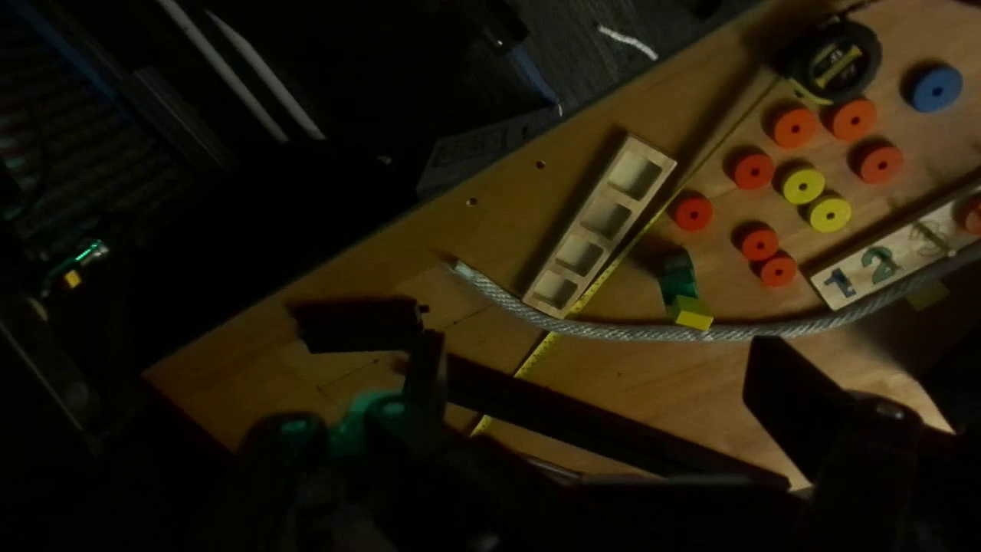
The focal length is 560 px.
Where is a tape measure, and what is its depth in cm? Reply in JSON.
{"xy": [835, 63], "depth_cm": 44.9}
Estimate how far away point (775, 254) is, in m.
0.583
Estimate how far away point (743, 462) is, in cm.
76.5
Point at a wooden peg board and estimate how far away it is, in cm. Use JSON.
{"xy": [900, 255], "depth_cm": 55.1}
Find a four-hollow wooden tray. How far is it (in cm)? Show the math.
Position in the image: (592, 238)
Edges: (574, 215), (619, 245)
Apparent size = √((619 − 574)² + (245 − 215)²) = 54 px
Real size ≈ 5.7 cm
Distance = focal length × real size / apparent size = 560 × 5.7 / 54 = 59.1 cm
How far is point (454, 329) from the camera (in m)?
0.694
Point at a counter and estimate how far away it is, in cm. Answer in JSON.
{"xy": [498, 238], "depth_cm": 61.5}
